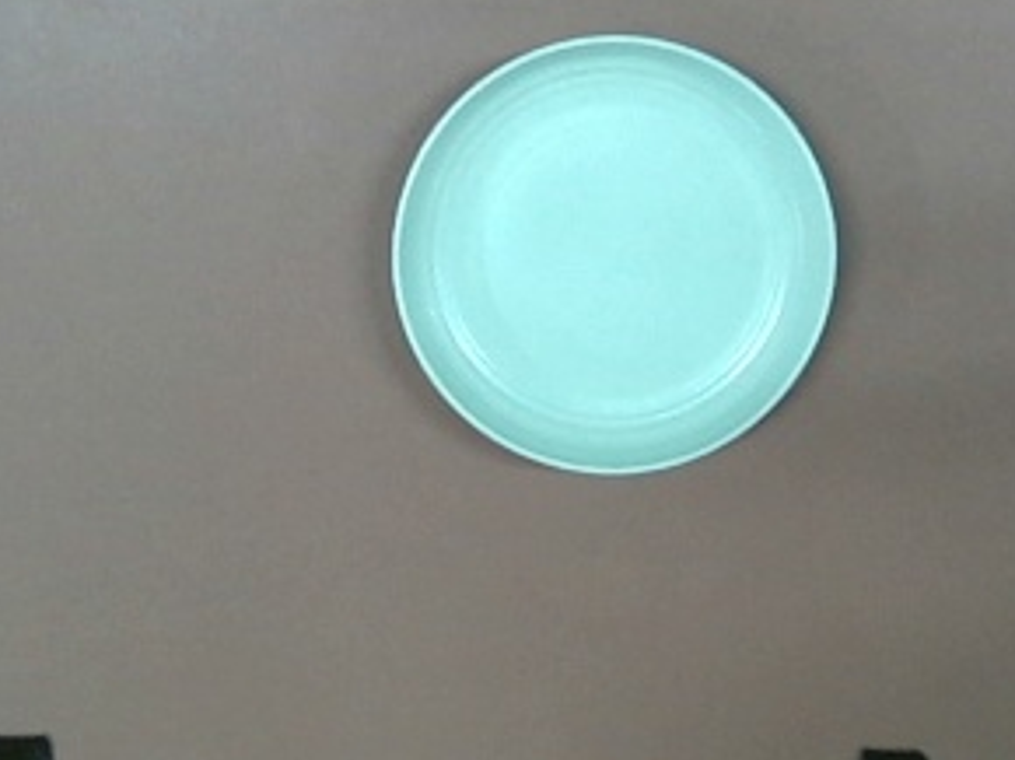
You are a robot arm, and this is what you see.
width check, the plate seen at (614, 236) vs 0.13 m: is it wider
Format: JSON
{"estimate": true}
